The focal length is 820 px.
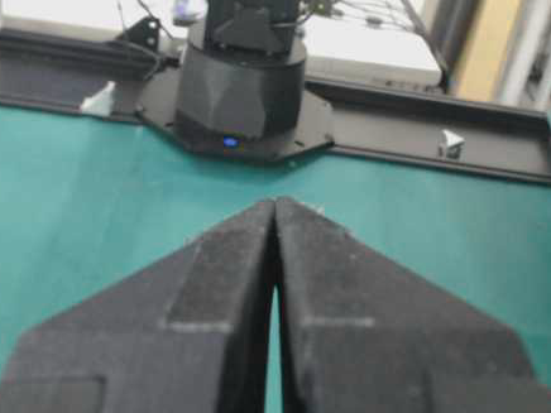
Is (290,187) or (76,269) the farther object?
(290,187)

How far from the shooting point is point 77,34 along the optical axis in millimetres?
1016

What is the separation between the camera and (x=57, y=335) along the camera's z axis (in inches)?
3.44

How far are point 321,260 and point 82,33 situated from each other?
959 millimetres

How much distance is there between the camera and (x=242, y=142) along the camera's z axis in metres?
0.762

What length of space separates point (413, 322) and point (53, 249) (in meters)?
0.547

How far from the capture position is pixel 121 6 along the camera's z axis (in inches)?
42.97

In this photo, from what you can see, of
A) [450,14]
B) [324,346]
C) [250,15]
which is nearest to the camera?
[324,346]

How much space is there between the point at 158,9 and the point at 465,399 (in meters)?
1.103

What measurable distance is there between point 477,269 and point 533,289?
1.91 inches

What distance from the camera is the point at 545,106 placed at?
2.149 meters

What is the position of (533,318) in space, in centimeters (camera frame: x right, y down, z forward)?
(20.3, 8.8, 64.6)

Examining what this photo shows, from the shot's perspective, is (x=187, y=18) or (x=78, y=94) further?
(x=187, y=18)

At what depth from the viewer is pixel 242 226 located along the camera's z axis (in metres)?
0.136

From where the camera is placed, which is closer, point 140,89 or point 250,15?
point 250,15

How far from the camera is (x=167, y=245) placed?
63.9 centimetres

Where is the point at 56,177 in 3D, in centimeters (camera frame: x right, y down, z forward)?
(-18.4, -2.4, 68.9)

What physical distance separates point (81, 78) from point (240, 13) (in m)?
0.211

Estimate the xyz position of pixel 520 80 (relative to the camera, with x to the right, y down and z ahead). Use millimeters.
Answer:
(692, -358, 2316)

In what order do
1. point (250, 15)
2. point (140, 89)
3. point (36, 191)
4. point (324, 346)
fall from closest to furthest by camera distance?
1. point (324, 346)
2. point (36, 191)
3. point (250, 15)
4. point (140, 89)

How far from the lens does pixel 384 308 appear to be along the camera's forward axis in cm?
9.6

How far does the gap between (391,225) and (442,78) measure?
52.7 centimetres

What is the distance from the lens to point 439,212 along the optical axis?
2.464 feet
